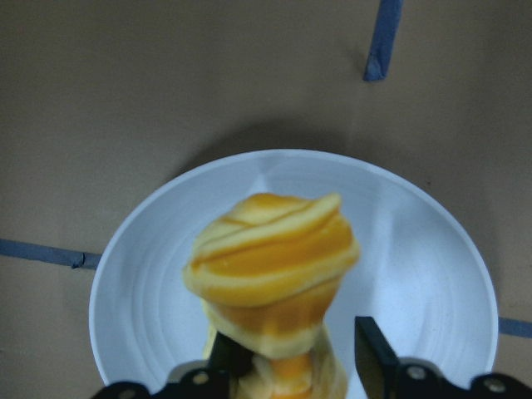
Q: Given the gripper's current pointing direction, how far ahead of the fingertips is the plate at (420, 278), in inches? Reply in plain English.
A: Moving straight along its axis, the tool tip reaches the level of the plate at (420, 278) after 1.6 in.
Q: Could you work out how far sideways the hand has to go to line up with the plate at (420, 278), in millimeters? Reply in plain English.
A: Centering the tool tip on the plate at (420, 278) calls for a sideways translation of 67 mm right.
